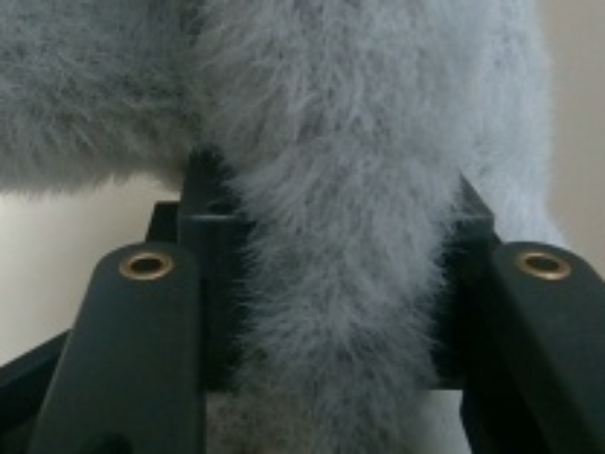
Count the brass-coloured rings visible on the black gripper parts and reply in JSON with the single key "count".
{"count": 2}
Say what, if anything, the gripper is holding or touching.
A fuzzy grey object, like part of a plush toy, is between the gripper's jaws.
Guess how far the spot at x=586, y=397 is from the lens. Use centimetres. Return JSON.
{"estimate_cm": 6.0}
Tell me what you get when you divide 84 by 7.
It's 12.
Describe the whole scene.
This is a close-up of something covered in soft grey fur, with one part of it hanging down the middle of the view. Black gripper parts are on either side of it, and the background is plain and pale.
